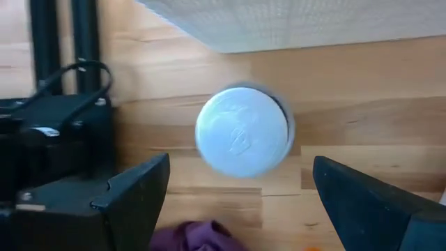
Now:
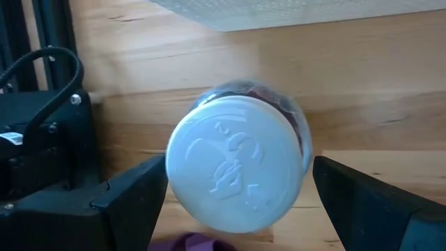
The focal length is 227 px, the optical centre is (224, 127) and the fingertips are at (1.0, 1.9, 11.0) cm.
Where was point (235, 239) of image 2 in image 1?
[230, 226]
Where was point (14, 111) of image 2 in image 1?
[46, 111]
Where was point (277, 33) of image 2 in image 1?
[265, 56]
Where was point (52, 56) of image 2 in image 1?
[83, 68]
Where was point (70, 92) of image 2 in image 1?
[99, 94]
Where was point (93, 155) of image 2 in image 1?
[110, 151]
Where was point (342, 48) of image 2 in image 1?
[315, 67]
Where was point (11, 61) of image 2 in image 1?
[48, 71]
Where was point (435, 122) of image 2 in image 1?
[391, 121]
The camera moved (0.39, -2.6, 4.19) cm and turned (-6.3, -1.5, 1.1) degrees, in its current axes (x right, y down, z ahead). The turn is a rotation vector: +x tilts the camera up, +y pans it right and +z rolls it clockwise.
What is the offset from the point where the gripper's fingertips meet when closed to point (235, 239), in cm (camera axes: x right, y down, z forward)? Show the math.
Same point in image 1: (230, 226)
Lens distortion: small
Without the rotation = (230, 226) rotated by (6.3, 1.5, -1.1) degrees = (237, 197)
Disparity in y = 197 − 239 = -42 px
Pixels from centre = 197 − 127 = 70 px
Depth = (focal length × move down − pixels from centre × move ahead) / disparity = (227 × (-2.6) − 70 × 4.19) / (-42) = (-590.2 − 293.3) / (-42) = -883.5 / (-42) = 21.0 cm
Right of the camera = (x − centre x) × depth / focal length = (235 − 224) × 21.0 / 227 = 1.0 cm
Down from the camera = (y − centre y) × depth / focal length = (239 − 127) × 21.0 / 227 = 10.4 cm
Offset = (right, down, depth) − fingertips = (1.0, 10.4, 21.0) − (1.0, 1.9, 11.0) = (0.0, 8.5, 10.0) cm
Would closing now pinch that exact spot? no
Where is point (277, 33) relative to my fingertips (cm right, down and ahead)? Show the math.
Same point in image 1: (265, 56)
Lens distortion: small
Without the rotation = (265, 56) rotated by (6.3, 1.5, -1.1) degrees = (271, 26)
Disparity in y = 26 − 33 = -7 px, too small to triangulate
Depth ≈ 17.2 cm
Right of the camera = (x − centre x) × depth / focal length = (277 − 224) × 17.2 / 227 = 4.0 cm
Down from the camera = (y − centre y) × depth / focal length = (33 − 127) × 17.2 / 227 = -7.1 cm
Offset = (right, down, depth) − fingertips = (4.0, -7.1, 17.2) − (1.0, 1.9, 11.0) = (3.0, -9.0, 6.2) cm
Would closing now pinch that exact spot? no
